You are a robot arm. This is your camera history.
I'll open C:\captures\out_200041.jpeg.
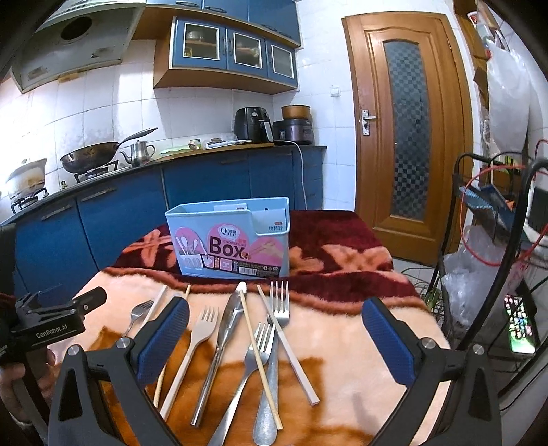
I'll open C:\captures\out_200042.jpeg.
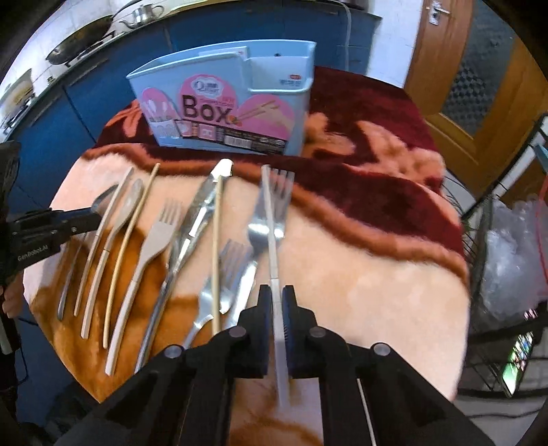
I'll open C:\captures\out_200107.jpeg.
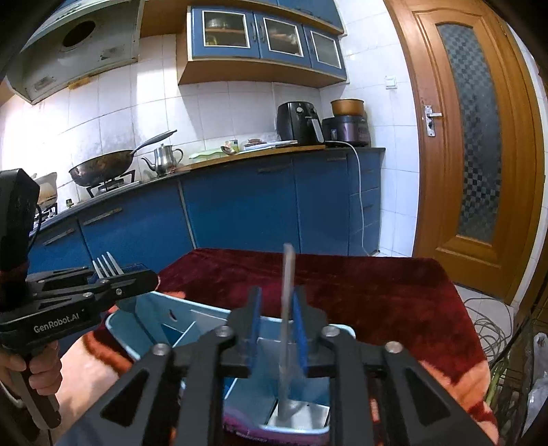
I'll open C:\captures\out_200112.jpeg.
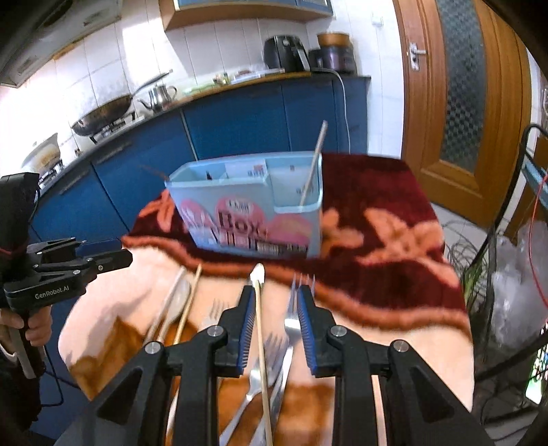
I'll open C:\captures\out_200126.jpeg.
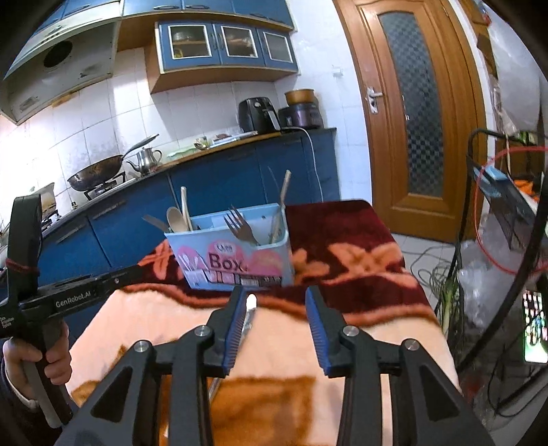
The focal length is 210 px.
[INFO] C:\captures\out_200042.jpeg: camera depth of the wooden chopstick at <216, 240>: 15.3 centimetres.
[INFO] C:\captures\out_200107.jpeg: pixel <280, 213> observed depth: 87.7 centimetres.
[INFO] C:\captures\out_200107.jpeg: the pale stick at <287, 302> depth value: 11.7 centimetres.
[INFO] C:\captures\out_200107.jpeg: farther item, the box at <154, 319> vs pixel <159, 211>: Pixel <159, 211>.
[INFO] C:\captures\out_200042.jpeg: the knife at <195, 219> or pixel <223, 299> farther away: The knife at <195, 219>.
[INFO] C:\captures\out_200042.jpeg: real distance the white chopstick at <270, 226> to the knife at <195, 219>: 6.3 centimetres.
